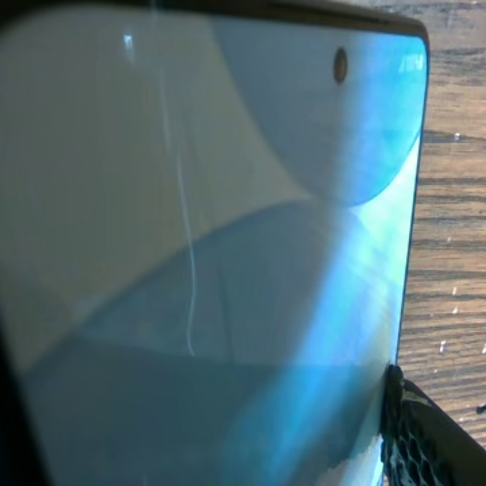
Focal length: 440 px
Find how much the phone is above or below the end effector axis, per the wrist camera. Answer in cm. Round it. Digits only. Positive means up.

5

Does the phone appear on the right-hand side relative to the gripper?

No

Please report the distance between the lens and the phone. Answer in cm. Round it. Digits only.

7

